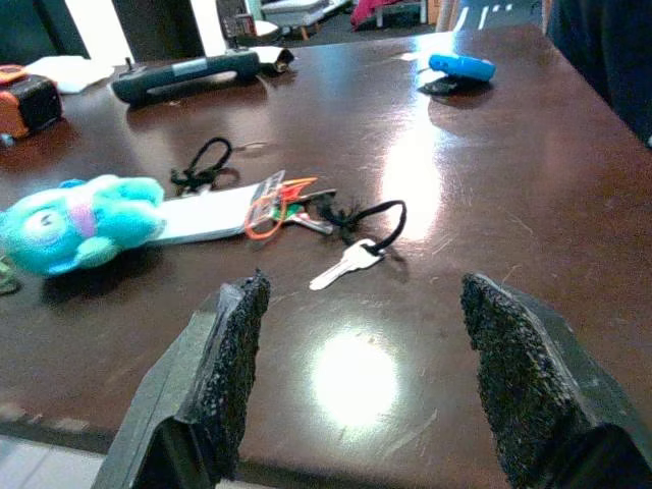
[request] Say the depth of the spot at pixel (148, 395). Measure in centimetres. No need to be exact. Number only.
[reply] 7
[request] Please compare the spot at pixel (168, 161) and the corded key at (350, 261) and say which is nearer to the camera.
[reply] corded key at (350, 261)
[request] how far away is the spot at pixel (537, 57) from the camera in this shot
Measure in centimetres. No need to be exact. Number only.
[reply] 52
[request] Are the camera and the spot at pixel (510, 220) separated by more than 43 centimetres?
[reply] no
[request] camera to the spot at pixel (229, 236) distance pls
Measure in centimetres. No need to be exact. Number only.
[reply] 29
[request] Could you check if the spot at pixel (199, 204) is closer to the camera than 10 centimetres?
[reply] no
